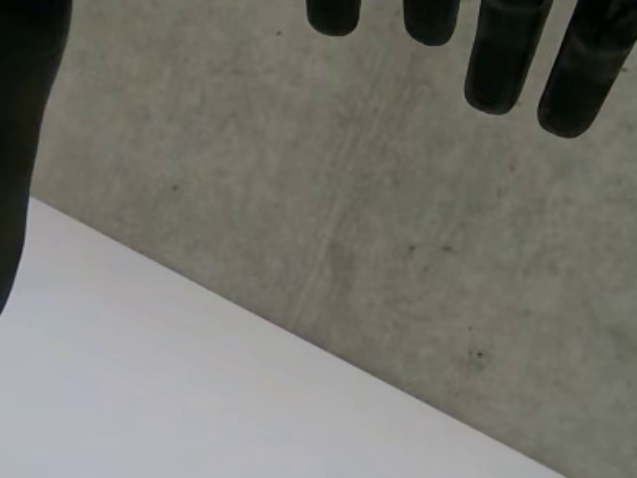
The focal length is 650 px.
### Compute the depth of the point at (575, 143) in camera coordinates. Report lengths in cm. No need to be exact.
64 centimetres.

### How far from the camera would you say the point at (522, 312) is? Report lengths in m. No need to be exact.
0.67 metres.

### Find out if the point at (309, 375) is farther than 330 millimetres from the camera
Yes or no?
Yes.

